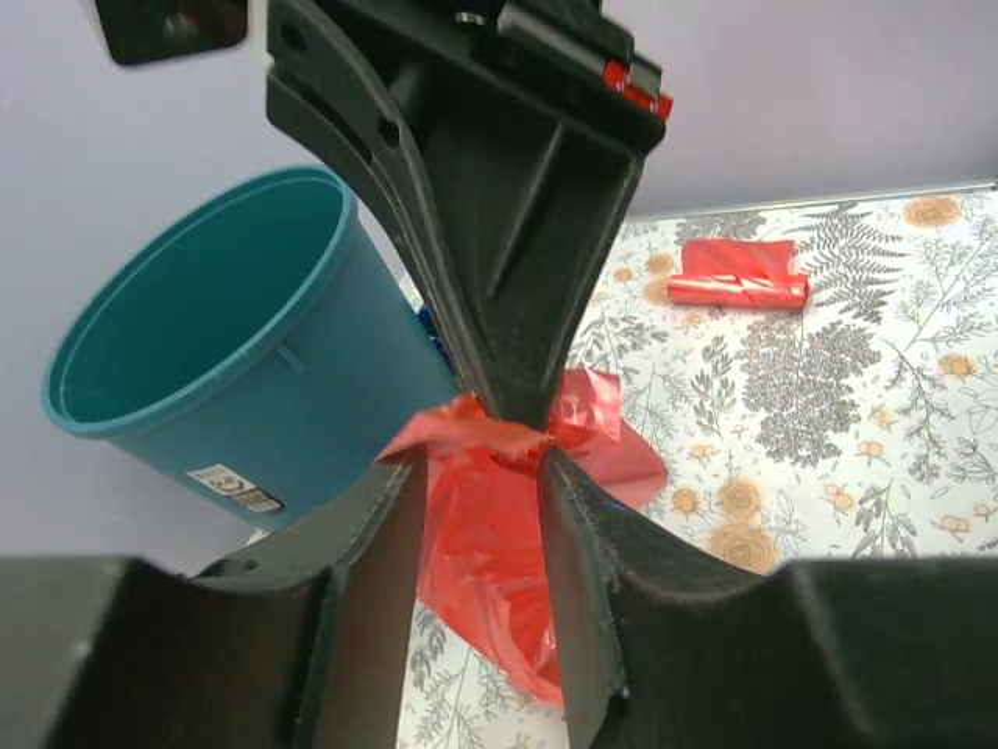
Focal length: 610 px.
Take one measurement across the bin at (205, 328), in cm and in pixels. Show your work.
Physical span ≈ 19.6 cm
Opposite edges: (139, 458), (377, 254)
Apparent span = √((377 - 139)² + (458 - 254)²) = 313 px
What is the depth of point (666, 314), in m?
0.592
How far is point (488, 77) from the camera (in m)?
0.150
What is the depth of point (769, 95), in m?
0.584
